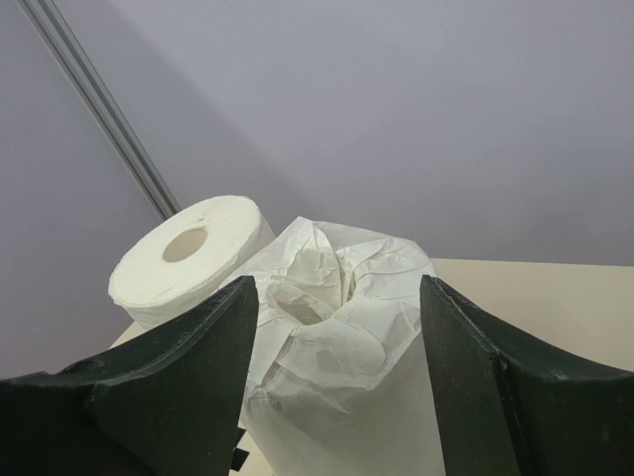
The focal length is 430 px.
[INFO] distance from fingertips to the crumpled roll located at x=348, y=397 (cm): 3.8
